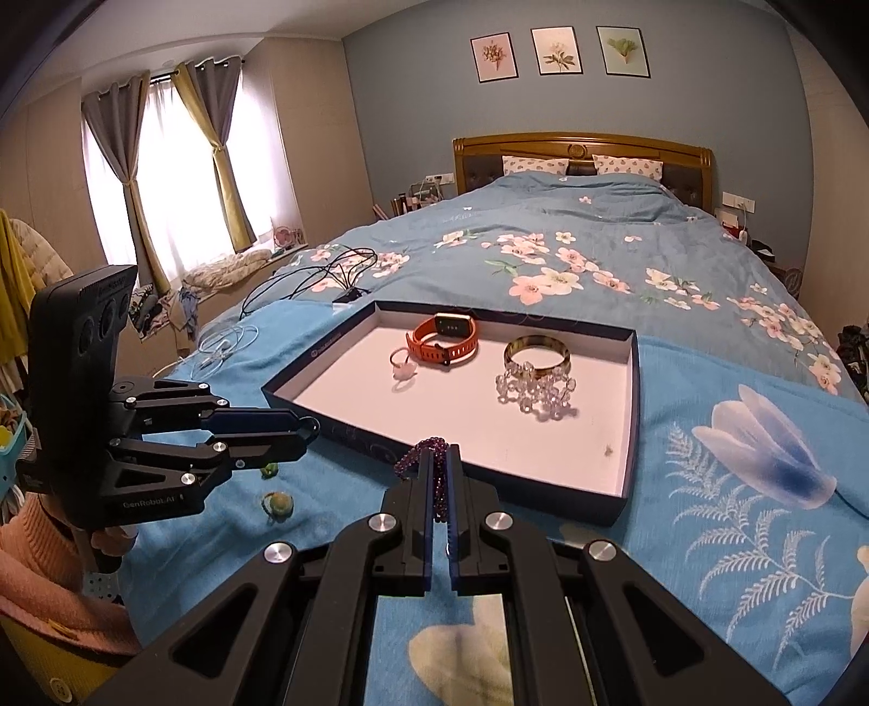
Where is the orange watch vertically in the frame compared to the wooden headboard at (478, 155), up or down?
Down

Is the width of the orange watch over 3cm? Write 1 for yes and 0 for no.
1

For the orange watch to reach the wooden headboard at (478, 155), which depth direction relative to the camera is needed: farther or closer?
Farther

